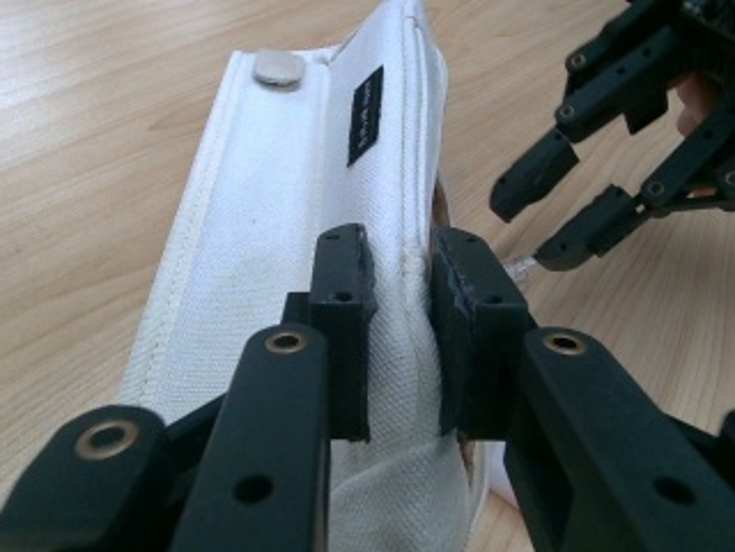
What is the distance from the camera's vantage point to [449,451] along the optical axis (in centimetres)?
9.8

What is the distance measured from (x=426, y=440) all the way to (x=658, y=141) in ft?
1.10

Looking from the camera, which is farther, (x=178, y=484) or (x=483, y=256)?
(x=483, y=256)

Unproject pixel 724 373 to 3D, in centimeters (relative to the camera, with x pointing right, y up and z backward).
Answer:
(17.0, -4.6, -23.5)

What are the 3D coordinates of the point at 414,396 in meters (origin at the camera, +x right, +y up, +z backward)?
(0.009, -0.023, -0.096)

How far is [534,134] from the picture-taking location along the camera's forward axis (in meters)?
0.31

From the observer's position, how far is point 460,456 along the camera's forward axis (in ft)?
0.33

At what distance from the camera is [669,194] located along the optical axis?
0.17 meters

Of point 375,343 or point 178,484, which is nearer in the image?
point 178,484

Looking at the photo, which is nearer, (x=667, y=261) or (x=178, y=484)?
(x=178, y=484)

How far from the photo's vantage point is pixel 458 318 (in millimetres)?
91

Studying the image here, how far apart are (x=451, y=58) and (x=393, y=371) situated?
0.988 ft

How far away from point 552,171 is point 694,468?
176 mm

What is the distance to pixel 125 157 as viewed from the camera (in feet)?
0.73

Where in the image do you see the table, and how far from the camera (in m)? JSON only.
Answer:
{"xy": [17, 173], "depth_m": 0.205}

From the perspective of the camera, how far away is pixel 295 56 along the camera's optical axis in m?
0.26

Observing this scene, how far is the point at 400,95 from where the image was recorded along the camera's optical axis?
160mm

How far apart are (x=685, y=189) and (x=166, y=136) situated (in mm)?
219
